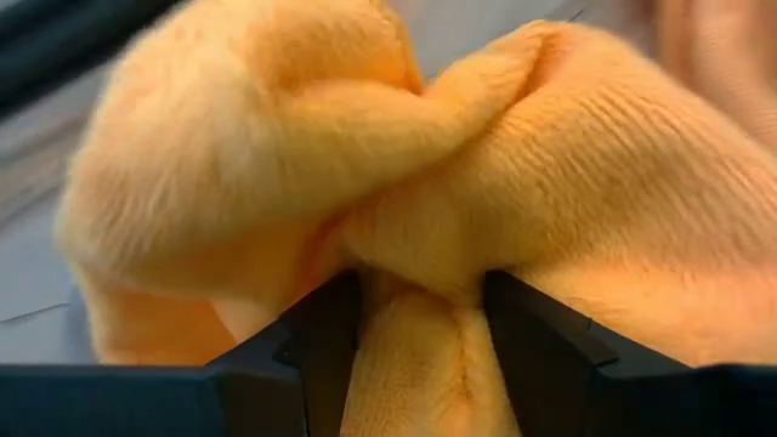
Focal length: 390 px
**Question:** What left/right and up/down correction puts the big yellow towel @ <279, 168> dead ahead of the jaws?
**Answer:** left by 0.034m, then up by 0.038m

